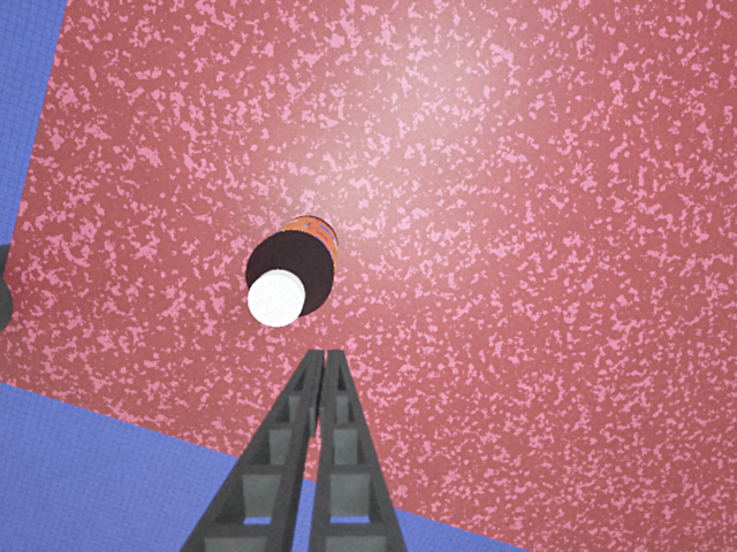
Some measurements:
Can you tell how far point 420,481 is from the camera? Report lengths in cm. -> 48.4 centimetres
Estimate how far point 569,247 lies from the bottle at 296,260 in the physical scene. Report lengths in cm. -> 30.8 centimetres
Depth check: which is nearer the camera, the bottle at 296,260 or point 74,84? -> the bottle at 296,260
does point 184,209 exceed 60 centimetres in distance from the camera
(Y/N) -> N
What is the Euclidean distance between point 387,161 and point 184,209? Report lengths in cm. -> 20.4 centimetres
